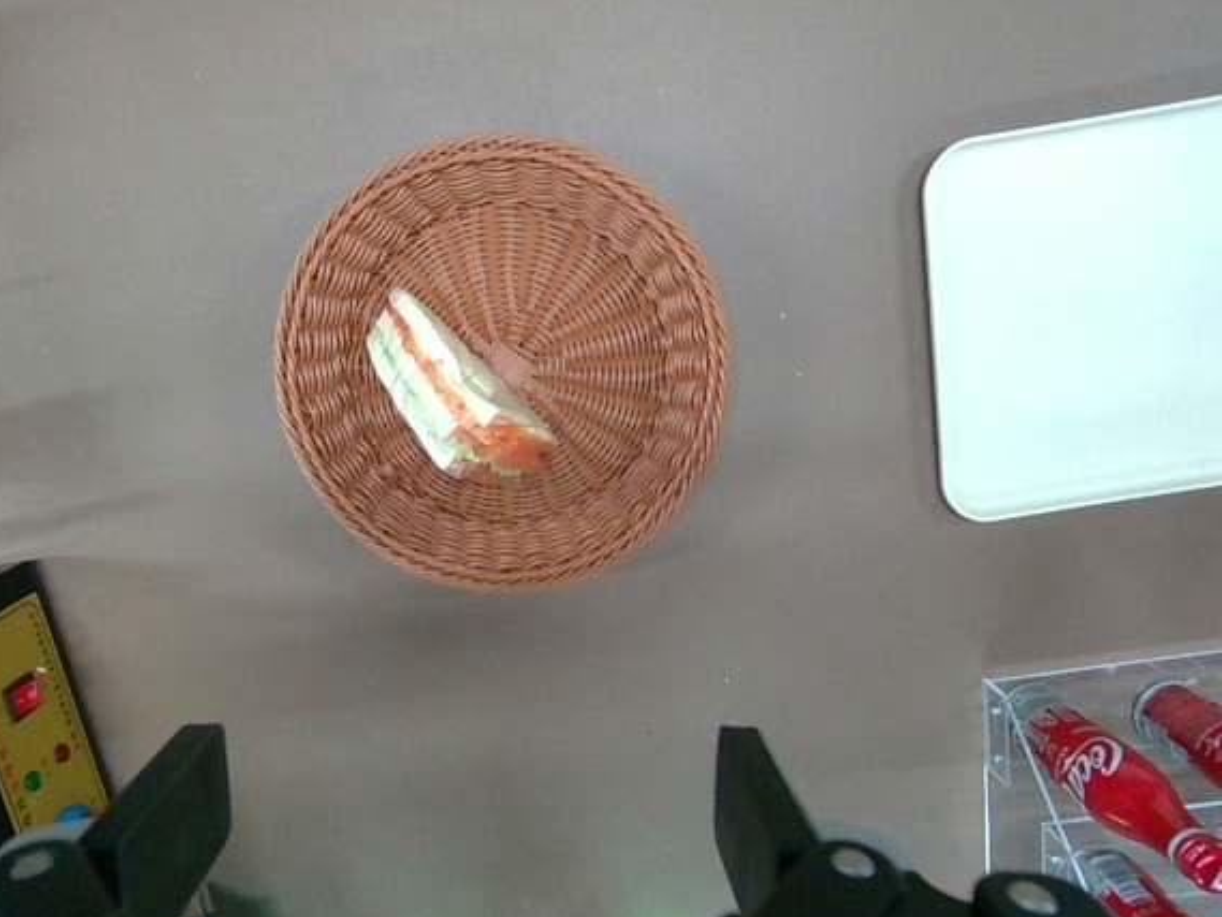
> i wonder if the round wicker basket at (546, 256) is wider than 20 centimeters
yes
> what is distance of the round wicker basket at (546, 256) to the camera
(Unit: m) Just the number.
0.560
